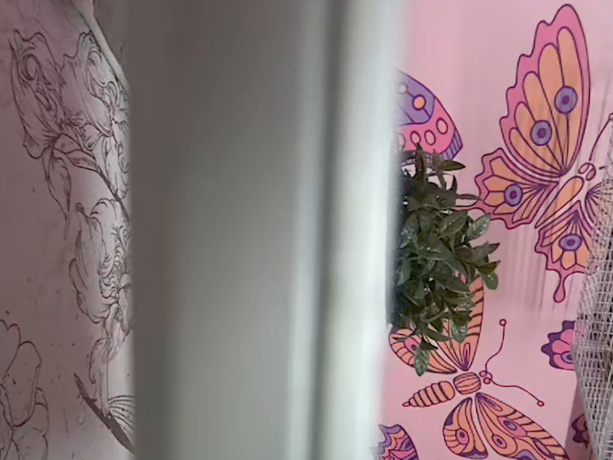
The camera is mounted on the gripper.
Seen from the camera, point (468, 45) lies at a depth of 22.6 inches.
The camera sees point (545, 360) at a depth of 30.5 inches.
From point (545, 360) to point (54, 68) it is 27.4 inches.
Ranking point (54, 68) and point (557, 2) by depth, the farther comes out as point (557, 2).
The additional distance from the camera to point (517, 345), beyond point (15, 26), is 21.6 inches.
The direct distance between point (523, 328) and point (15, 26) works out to 26.6 inches.
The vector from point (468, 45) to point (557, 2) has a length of 3.0 inches.
